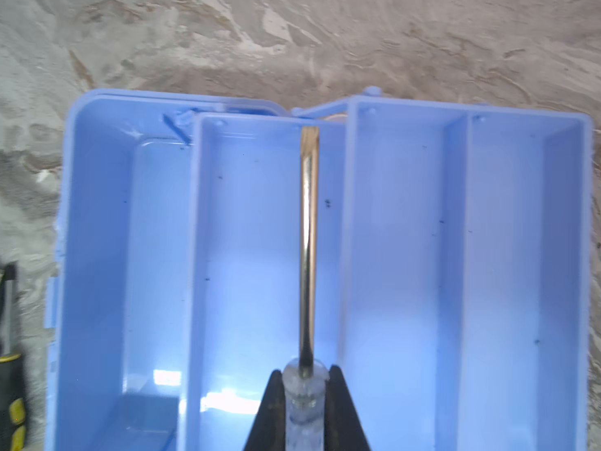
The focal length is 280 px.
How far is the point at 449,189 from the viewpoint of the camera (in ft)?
0.50

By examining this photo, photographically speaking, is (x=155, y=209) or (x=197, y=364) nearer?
(x=197, y=364)

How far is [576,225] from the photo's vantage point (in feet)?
0.46

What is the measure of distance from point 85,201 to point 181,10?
192mm

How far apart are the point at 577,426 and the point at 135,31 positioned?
0.41 metres

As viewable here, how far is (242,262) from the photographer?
0.18 m

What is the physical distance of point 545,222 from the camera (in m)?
0.16

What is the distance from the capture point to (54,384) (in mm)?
176

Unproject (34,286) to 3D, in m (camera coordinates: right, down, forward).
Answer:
(-0.244, 0.052, 0.248)

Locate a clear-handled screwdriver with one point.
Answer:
(309,242)

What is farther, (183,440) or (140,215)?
(140,215)

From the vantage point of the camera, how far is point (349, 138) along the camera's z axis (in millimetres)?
132

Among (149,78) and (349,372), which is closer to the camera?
(349,372)

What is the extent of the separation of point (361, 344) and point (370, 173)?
8.8cm

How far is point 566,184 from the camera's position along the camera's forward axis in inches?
5.76

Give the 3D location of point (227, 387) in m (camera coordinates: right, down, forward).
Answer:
(-0.047, 0.098, 0.176)

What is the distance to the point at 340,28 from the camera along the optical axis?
0.27 metres

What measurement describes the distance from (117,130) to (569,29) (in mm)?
437
